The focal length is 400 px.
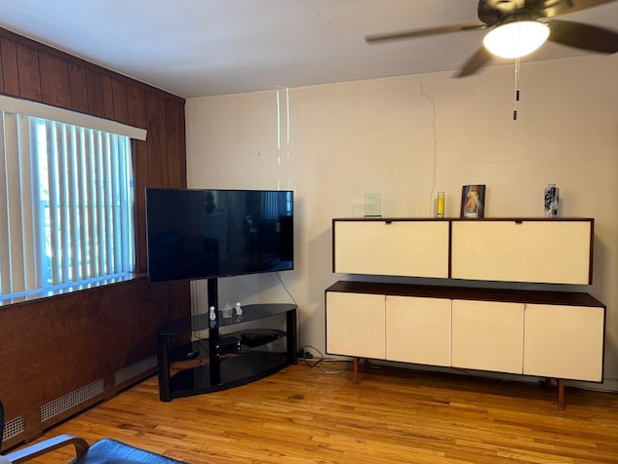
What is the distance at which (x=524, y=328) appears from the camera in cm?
272

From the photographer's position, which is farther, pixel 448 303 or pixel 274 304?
pixel 274 304

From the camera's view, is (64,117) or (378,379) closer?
(64,117)

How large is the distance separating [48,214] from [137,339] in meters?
1.22

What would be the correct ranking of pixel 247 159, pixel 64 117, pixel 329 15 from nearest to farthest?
pixel 329 15 → pixel 64 117 → pixel 247 159

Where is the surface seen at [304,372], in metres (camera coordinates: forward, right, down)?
(3.40, -0.04, 1.21)

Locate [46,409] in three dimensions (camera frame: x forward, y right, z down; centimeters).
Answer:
(254, -168, 114)

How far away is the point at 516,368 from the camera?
9.04 feet

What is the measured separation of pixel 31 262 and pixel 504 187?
344 centimetres

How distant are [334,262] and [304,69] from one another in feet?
5.16

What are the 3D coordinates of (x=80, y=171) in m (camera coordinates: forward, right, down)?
(2.90, -1.67, -0.45)

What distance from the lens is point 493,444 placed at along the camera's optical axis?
2.35 meters

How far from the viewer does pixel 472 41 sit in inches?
104

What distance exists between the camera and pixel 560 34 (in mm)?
1839

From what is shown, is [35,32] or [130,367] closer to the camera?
[35,32]

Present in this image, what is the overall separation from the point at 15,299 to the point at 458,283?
124 inches

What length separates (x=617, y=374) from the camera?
296 cm

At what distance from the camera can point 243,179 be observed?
3.86m

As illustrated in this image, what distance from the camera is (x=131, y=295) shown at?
3.19 metres

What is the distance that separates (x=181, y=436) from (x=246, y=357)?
1216mm

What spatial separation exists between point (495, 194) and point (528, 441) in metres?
1.75

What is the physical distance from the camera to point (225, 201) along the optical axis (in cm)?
316

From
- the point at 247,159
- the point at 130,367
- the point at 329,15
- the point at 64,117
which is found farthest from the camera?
the point at 247,159
